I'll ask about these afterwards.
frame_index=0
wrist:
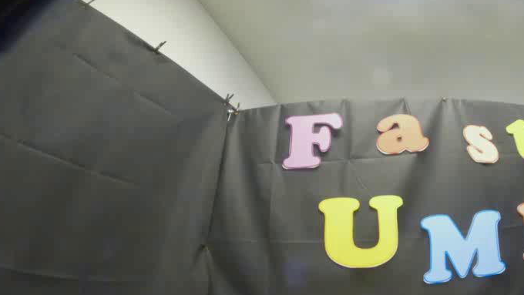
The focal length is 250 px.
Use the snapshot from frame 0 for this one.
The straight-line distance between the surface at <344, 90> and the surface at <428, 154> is 240 cm.
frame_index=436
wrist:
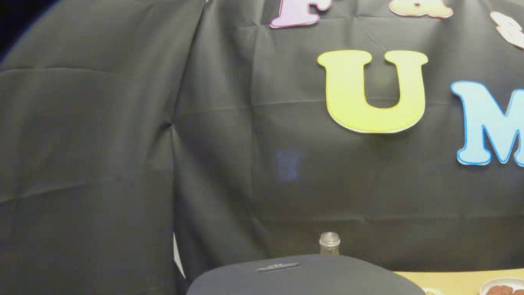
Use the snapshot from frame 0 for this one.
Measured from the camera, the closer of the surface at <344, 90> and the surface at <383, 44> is the surface at <383, 44>.
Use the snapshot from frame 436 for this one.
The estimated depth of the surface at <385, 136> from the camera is 61 cm.
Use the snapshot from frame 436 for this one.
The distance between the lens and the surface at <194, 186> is 84 cm.
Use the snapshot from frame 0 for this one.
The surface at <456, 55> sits 185 cm from the camera.
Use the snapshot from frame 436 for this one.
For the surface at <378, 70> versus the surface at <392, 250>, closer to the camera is the surface at <392, 250>.
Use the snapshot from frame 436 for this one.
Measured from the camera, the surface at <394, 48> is 64 cm away.
